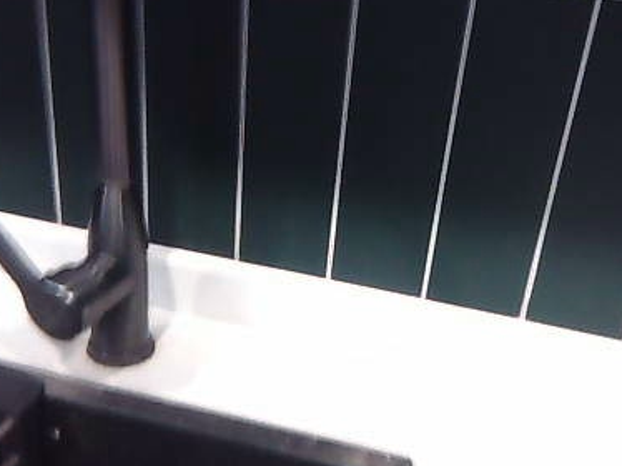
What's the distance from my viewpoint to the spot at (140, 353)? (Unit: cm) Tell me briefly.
Estimated at 57.9 cm.

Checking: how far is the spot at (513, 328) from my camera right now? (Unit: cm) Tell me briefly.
Estimated at 56.7 cm.

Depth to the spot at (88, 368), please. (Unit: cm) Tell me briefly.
About 56.4 cm.

